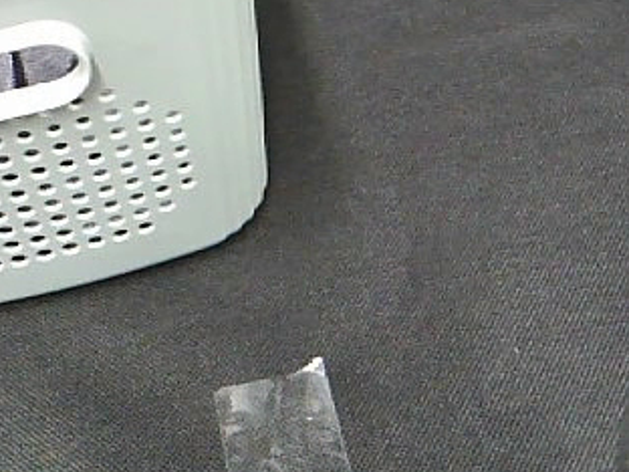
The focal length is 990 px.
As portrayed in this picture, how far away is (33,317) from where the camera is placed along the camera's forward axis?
0.42 metres

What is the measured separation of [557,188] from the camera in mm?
445

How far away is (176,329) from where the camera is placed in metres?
0.41

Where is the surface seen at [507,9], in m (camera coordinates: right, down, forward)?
(0.100, -0.117, 0.512)

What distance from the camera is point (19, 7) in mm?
286

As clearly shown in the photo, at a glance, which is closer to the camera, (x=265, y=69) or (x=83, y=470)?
(x=83, y=470)

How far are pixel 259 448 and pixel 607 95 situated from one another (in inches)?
9.26

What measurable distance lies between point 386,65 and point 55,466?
0.24 metres

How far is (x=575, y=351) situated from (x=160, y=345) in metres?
0.16

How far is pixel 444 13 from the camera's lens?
51.2 cm

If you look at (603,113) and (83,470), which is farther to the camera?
(603,113)

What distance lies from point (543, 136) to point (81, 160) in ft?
0.72

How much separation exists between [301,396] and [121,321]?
8.1cm

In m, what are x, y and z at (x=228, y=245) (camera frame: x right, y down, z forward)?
(-0.037, 0.004, 0.433)

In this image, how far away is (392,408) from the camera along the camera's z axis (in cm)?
38.9

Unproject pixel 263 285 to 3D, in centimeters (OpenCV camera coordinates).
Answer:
(-2.2, 2.1, 42.1)

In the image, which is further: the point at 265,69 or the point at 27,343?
the point at 265,69

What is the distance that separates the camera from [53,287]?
1.349 ft

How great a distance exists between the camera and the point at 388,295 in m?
0.42

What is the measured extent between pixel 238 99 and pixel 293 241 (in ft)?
0.28

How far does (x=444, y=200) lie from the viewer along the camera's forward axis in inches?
17.45
